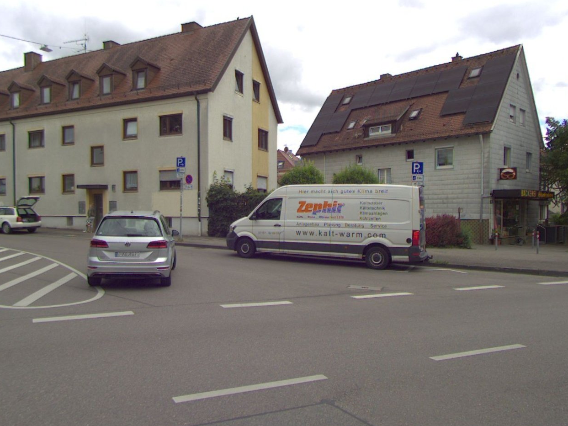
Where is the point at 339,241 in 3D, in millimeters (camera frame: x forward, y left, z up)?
(14250, -1713, -852)

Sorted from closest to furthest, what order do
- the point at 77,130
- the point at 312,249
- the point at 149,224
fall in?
the point at 149,224, the point at 312,249, the point at 77,130

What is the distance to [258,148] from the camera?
91.3ft

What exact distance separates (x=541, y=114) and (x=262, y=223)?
2424 centimetres

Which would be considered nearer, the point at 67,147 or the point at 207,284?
the point at 207,284

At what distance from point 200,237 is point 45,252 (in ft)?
22.4

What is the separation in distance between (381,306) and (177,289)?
3903mm

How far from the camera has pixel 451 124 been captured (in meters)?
28.4

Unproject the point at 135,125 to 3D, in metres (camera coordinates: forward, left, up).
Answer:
(23.69, 8.02, 4.52)

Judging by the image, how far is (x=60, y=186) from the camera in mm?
25976

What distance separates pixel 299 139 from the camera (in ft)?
120

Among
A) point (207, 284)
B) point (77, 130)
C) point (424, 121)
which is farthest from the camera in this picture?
point (424, 121)

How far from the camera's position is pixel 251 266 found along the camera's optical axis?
1275cm

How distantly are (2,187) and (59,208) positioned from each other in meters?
5.38

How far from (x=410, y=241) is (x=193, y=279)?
678 cm

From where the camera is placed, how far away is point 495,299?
29.1ft

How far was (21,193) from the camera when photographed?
22393 mm

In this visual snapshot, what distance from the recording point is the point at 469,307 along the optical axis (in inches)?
315

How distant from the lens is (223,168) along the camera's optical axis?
23799mm

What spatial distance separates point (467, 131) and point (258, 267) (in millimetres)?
19958

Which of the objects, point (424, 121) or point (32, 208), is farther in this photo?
point (424, 121)

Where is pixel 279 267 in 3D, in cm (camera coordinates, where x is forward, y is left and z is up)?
(1272, 14, -148)

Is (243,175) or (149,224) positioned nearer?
(149,224)
